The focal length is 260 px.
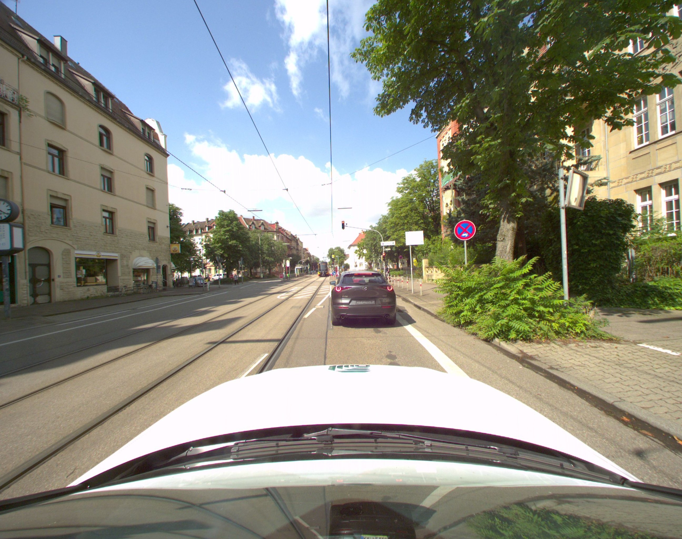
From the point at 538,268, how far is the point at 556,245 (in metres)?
6.08

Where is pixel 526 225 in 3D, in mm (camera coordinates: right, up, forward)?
(7109, 1667, 10037)

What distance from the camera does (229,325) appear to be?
24.6 feet

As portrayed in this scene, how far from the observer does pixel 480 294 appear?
6242mm

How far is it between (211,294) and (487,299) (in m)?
22.8

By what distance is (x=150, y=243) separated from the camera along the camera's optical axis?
2594 centimetres

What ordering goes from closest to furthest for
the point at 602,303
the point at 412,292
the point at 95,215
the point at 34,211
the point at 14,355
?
the point at 14,355, the point at 602,303, the point at 412,292, the point at 34,211, the point at 95,215

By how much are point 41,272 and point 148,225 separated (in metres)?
10.6

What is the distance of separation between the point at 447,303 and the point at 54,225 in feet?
82.6

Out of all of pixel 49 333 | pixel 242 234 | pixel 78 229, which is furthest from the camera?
pixel 242 234

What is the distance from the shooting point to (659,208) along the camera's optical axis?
35.1 feet

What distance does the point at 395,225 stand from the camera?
35946 millimetres

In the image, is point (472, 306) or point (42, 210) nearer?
point (472, 306)

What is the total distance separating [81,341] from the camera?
6655 mm

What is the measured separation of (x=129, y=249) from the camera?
2310 cm

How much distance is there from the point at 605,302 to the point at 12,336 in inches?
736

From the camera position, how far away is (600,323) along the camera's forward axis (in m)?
5.71

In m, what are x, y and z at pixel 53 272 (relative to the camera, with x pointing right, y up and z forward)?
(-19.30, -0.28, 16.82)

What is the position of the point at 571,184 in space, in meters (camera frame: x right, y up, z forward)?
(4.49, 1.65, 5.09)

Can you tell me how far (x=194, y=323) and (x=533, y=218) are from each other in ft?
42.7

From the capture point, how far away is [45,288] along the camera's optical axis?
654 inches

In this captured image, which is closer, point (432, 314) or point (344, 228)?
point (432, 314)

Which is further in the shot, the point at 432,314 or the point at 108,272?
the point at 108,272
